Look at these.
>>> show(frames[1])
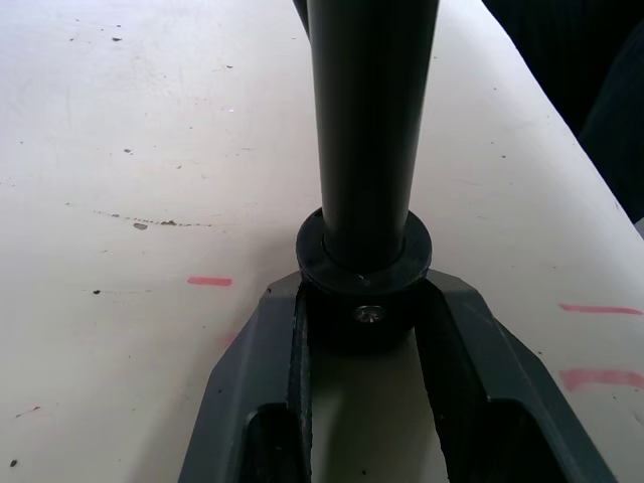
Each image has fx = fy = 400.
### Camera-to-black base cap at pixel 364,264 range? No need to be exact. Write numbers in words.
Eight centimetres

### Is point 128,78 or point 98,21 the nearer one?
Point 128,78

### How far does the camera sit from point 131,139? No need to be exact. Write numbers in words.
Fifteen centimetres

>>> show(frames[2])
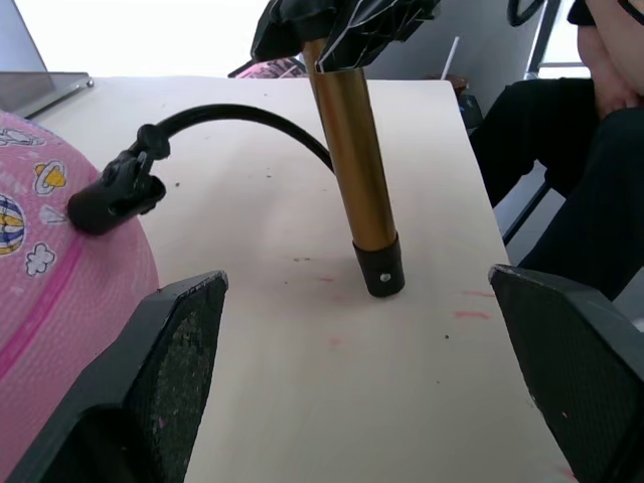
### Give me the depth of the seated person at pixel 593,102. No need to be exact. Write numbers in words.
Eighty-six centimetres

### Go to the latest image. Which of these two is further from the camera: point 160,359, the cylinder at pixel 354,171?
The cylinder at pixel 354,171

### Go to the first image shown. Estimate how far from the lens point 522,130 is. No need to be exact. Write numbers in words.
Seventeen centimetres

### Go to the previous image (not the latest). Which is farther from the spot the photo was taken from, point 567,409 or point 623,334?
Point 623,334

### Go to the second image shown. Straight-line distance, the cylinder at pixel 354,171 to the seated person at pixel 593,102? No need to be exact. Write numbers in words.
Ninety centimetres

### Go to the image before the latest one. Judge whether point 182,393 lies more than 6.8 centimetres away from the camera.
Yes

